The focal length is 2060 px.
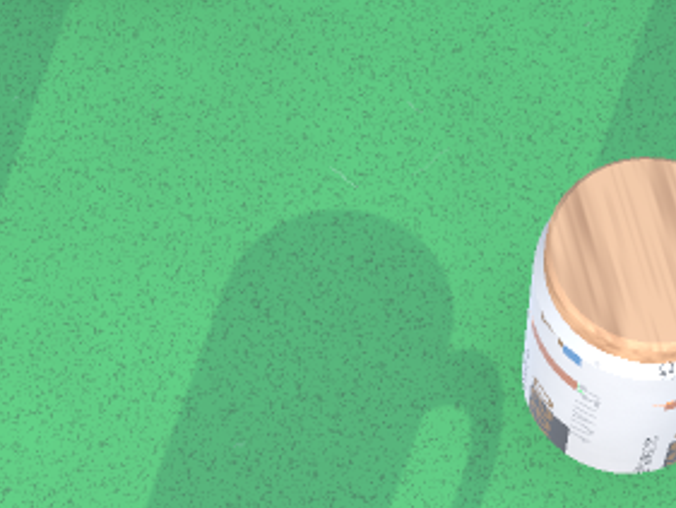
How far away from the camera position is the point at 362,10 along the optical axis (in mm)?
890

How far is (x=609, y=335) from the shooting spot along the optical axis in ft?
2.263

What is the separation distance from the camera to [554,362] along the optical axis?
2.402ft

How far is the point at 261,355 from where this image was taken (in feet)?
2.699

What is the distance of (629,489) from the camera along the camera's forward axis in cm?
79.2

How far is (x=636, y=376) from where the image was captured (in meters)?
0.703

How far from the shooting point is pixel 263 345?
82.4cm
